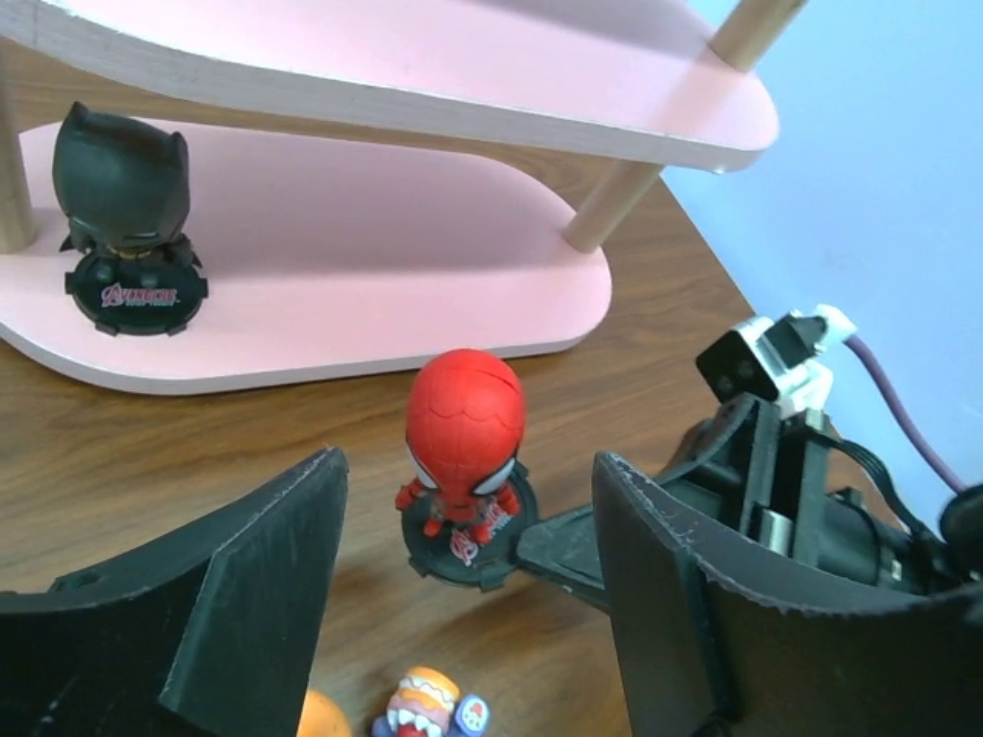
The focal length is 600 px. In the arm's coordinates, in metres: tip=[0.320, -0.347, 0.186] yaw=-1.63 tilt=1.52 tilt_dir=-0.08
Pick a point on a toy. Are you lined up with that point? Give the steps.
Toy: at (427, 707)
Spot straight below the gripper: (322, 639)
Error right in the image ≈ 0.040 m
Error up in the image ≈ -0.030 m
Image right, in the arm's axes = (cos(yaw), sin(yaw)) = (cos(-1.63), sin(-1.63)) = (-0.059, -0.998)
Image up, in the arm's axes = (-sin(yaw), cos(yaw)) = (0.998, -0.059)
Move = error right × image right + error up × image up = 0.040 × (-0.059, -0.998) + (-0.030) × (0.998, -0.059) = (-0.032, -0.038) m
Target = tip + move = (0.320, -0.347) + (-0.032, -0.038) = (0.288, -0.385) m
Distance to move = √((-0.032)² + (-0.038)²) = 0.050 m
Lined up (within 0.02 m)? 0.050 ≥ 0.02, so no
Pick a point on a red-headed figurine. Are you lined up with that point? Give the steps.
Red-headed figurine: at (466, 413)
Spot straight below the gripper: (322, 639)
Error right in the image ≈ -0.001 m
Error up in the image ≈ 0.017 m
Image right, in the arm's axes = (cos(yaw), sin(yaw)) = (cos(-1.63), sin(-1.63)) = (-0.059, -0.998)
Image up, in the arm's axes = (-sin(yaw), cos(yaw)) = (0.998, -0.059)
Move = error right × image right + error up × image up = -0.001 × (-0.059, -0.998) + 0.017 × (0.998, -0.059) = (0.017, 0.000) m
Target = tip + move = (0.320, -0.347) + (0.017, 0.000) = (0.337, -0.347) m
Distance to move = √(0.017² + 0.000²) = 0.017 m
Lined up (within 0.02 m)? 0.017 < 0.02, so yes
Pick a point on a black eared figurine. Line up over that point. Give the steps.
Black eared figurine: at (120, 169)
Spot straight below the gripper: (322, 639)
Error right in the image ≈ -0.119 m
Error up in the image ≈ 0.115 m
Image right, in the arm's axes = (cos(yaw), sin(yaw)) = (cos(-1.63), sin(-1.63)) = (-0.059, -0.998)
Image up, in the arm's axes = (-sin(yaw), cos(yaw)) = (0.998, -0.059)
Move = error right × image right + error up × image up = -0.119 × (-0.059, -0.998) + 0.115 × (0.998, -0.059) = (0.122, 0.112) m
Target = tip + move = (0.320, -0.347) + (0.122, 0.112) = (0.442, -0.235) m
Distance to move = √(0.122² + 0.112²) = 0.166 m
Lined up already (within 0.02 m)? 0.166 ≥ 0.02, so no
